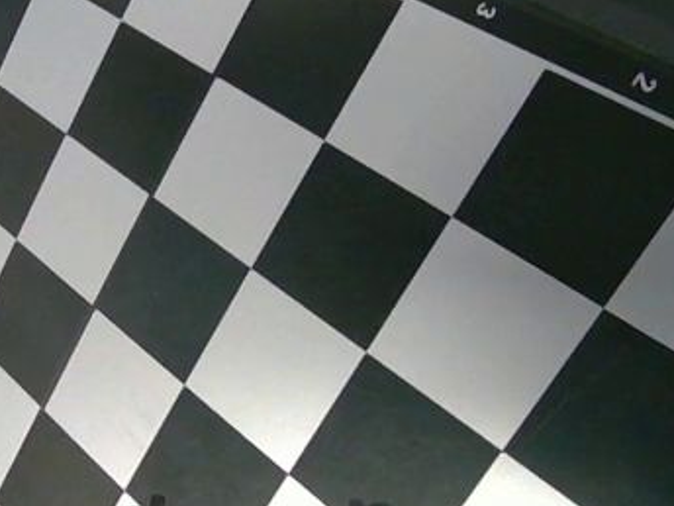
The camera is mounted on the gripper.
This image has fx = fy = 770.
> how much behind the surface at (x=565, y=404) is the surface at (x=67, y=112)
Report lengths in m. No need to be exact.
0.05m
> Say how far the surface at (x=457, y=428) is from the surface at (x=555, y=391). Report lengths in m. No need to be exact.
0.02m
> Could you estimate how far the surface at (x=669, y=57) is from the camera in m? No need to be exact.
0.14m
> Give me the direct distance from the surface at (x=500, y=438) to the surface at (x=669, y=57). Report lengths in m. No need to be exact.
0.07m
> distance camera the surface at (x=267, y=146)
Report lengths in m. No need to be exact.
0.17m
